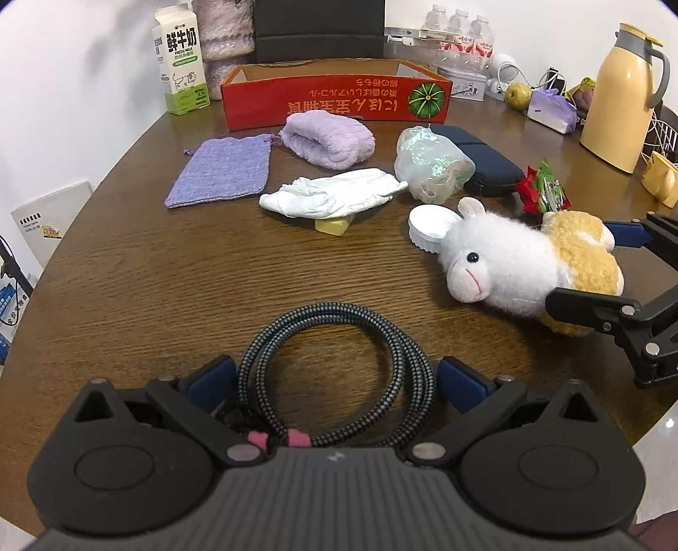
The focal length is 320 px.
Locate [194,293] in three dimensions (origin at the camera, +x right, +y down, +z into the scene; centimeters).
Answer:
(-9.1, 0.7, 18.7)

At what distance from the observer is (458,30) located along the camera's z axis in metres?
0.545

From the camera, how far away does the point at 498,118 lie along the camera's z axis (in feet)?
1.590

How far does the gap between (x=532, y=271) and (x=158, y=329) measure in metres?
0.213

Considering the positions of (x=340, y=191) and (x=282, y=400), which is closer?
(x=282, y=400)

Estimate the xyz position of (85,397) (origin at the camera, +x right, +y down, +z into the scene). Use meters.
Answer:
(-0.074, 0.034, 0.067)

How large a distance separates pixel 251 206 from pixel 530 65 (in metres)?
0.902

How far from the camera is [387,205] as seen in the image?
25.1cm

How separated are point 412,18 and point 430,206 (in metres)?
0.650

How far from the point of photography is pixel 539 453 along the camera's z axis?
50 millimetres

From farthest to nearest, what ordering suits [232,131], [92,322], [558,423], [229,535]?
[232,131]
[92,322]
[558,423]
[229,535]

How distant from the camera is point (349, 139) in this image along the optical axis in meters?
0.265

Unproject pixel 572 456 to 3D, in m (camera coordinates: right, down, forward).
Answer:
(0.051, 0.037, 0.046)

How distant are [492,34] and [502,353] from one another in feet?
2.648

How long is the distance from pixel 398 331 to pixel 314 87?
0.348 m

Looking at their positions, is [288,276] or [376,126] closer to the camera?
[288,276]

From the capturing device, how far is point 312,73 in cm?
51.8

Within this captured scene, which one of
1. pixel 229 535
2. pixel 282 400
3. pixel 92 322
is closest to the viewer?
pixel 229 535

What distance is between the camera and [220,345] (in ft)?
0.532

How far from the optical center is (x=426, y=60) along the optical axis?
0.530 meters

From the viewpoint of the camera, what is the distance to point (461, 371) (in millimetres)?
116

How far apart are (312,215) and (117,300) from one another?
151 mm

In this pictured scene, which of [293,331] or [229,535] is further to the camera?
[293,331]
